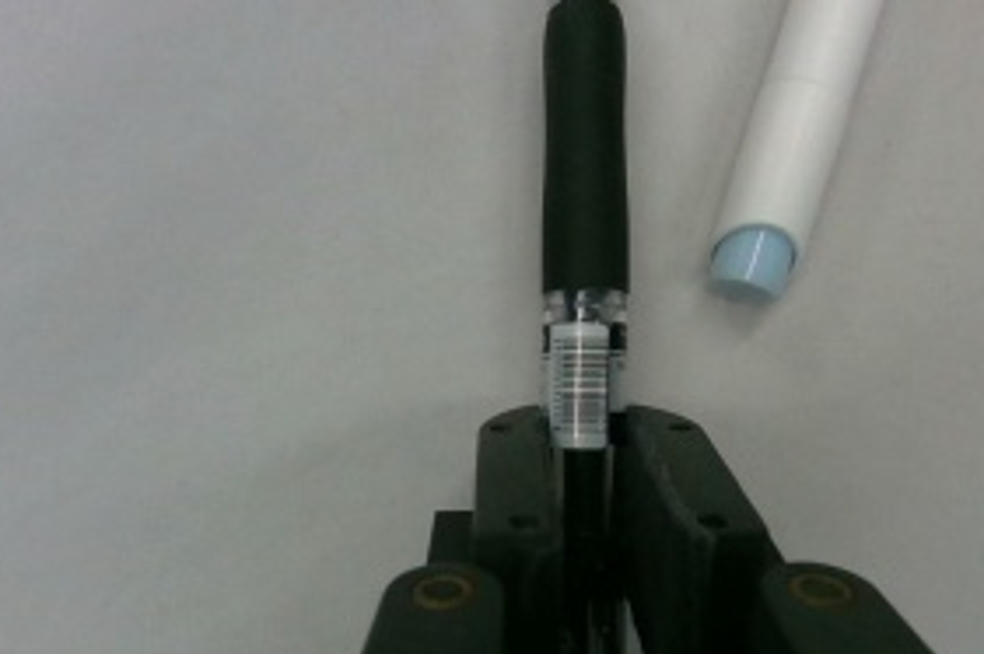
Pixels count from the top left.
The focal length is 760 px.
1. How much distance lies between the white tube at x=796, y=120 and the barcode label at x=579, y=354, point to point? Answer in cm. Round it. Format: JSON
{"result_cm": 5}
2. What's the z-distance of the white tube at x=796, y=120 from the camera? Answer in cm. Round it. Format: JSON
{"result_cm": 10}
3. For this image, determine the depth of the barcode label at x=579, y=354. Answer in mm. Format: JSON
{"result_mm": 87}
